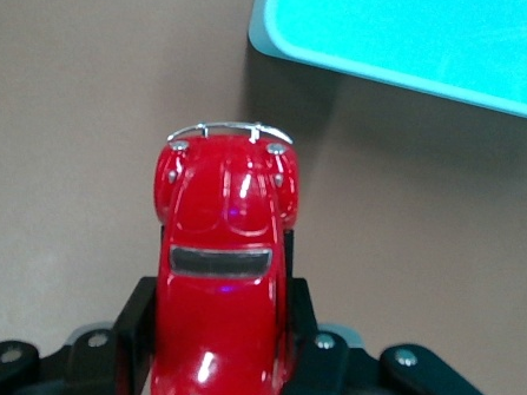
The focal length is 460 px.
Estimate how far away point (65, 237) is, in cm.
25.7
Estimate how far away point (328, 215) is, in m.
0.28
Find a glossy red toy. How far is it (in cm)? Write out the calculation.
Position in the image: (224, 189)
Edges: (159, 269), (286, 272)
Size in pixels = sqrt((286 - 159)^2 + (272 - 269)^2) = 127 px
Physical size: about 3.7 cm
Depth = focal length * physical size / size in pixels = 460 * 3.7 / 127 = 13.4 cm
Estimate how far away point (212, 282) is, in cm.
12.7
